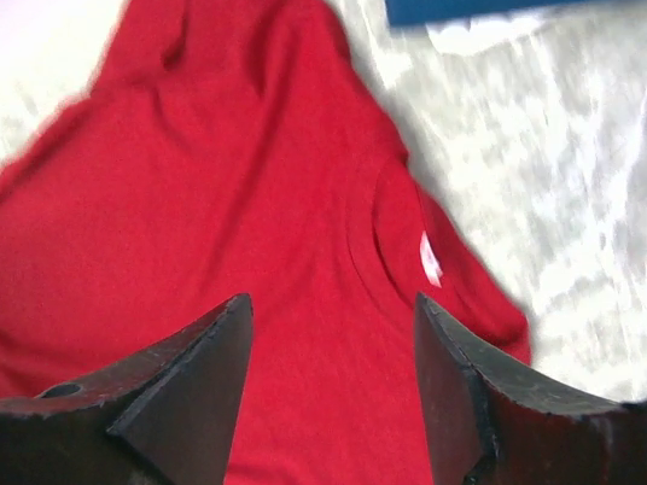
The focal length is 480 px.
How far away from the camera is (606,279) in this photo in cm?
30.8

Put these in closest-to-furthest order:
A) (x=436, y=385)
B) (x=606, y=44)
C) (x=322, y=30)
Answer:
(x=436, y=385) → (x=606, y=44) → (x=322, y=30)

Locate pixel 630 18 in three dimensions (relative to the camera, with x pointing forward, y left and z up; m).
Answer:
(0.279, -0.188, 0.137)

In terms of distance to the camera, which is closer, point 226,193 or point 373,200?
point 373,200

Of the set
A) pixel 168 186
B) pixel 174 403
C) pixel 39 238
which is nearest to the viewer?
pixel 174 403

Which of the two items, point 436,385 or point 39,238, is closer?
point 436,385

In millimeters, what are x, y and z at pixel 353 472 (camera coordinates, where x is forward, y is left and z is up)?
(396, -25, -194)

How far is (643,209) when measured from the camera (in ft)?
0.963

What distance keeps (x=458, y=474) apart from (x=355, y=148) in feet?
0.923

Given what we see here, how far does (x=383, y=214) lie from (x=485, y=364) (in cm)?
26.3

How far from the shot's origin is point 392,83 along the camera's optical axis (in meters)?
0.334

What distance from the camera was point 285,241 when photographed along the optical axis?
381mm

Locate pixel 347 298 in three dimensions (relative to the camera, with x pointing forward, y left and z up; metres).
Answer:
(0.372, -0.019, -0.044)

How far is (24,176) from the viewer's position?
0.458 metres

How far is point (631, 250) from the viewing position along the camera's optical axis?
0.300 meters

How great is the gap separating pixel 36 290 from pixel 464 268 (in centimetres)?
41.3

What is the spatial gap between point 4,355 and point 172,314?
0.226m

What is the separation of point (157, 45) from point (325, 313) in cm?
25.0

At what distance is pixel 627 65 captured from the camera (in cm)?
28.4

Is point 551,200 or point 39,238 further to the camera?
point 39,238

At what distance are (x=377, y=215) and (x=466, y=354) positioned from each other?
259 millimetres

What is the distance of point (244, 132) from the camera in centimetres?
37.5

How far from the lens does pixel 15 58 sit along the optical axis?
44.2 centimetres
